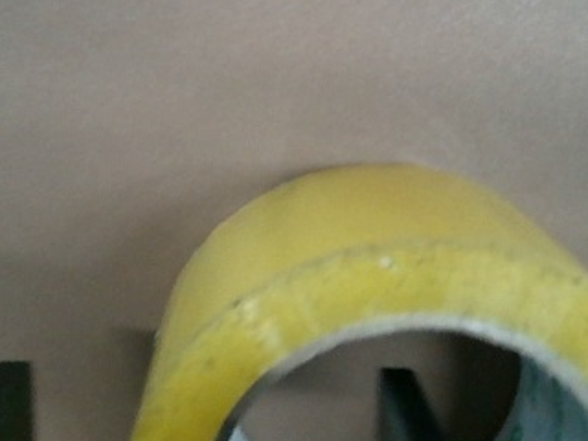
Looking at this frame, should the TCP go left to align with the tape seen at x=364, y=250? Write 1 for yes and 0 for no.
0
